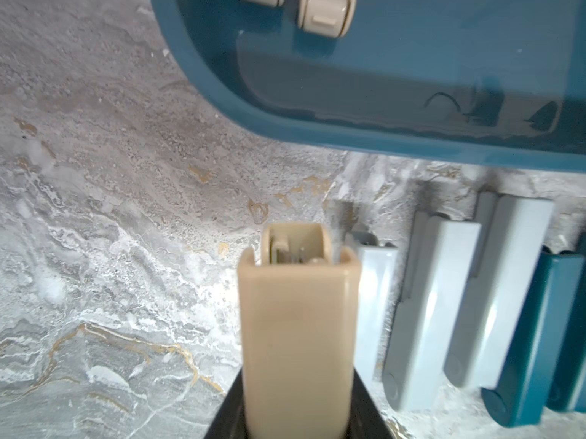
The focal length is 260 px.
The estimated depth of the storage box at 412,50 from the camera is 6.2 inches.
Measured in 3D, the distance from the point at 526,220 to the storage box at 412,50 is 4.8 inches.
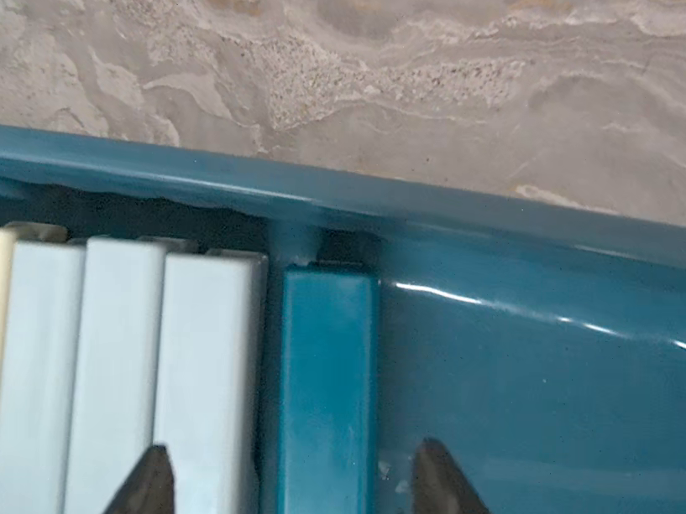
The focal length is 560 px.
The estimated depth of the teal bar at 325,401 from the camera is 6.4 inches.
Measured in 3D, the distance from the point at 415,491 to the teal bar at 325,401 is 2.5 inches.
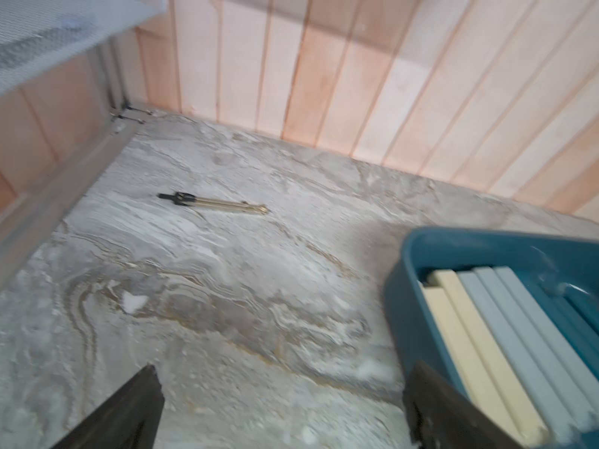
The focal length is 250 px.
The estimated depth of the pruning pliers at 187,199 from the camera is 11.6 inches.
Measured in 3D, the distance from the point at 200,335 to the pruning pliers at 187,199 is 5.9 inches.
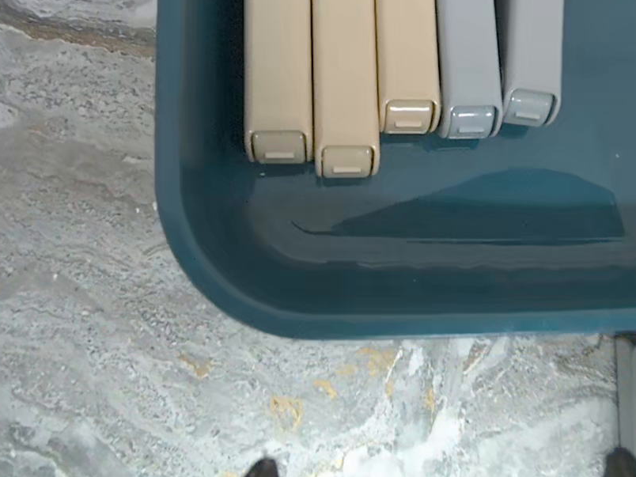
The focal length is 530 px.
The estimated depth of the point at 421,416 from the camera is 9.9 inches.
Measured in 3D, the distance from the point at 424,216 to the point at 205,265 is 4.3 inches.
